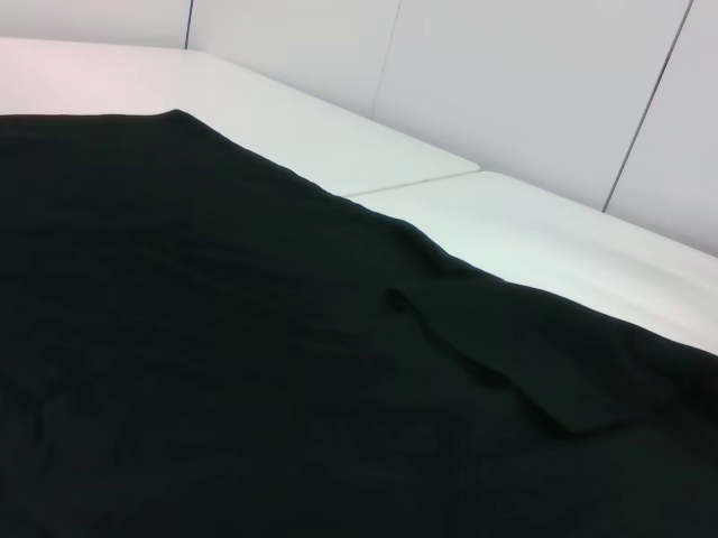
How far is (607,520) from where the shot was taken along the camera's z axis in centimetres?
33.9

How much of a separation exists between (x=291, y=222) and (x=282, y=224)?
1.2cm

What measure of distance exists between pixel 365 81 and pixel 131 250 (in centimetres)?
67.4

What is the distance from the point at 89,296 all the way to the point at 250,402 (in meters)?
0.13

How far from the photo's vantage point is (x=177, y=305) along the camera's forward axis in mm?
417

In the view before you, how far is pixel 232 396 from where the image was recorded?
0.35 metres

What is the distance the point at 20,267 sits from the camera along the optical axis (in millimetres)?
411

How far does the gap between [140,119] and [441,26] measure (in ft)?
1.51

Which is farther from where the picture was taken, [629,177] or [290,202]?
[629,177]

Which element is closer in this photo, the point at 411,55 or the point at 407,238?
the point at 407,238

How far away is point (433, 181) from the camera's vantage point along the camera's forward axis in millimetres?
832

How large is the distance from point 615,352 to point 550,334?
48mm

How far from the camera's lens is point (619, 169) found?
0.89 m

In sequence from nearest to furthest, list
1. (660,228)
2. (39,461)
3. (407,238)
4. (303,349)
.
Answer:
(39,461) → (303,349) → (407,238) → (660,228)

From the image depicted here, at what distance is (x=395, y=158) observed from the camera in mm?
878

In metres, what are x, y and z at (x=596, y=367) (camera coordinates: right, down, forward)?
(0.167, 0.064, 0.469)

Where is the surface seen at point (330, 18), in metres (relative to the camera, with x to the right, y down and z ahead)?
(-0.032, -0.394, 1.062)

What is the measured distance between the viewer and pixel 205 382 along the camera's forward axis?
355 mm

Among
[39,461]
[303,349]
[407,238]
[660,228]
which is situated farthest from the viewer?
[660,228]

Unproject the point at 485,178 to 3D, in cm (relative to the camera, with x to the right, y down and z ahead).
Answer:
(17.8, -12.6, 90.8)

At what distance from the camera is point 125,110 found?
766 mm

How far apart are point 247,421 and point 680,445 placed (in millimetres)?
265

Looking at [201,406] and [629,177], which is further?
[629,177]
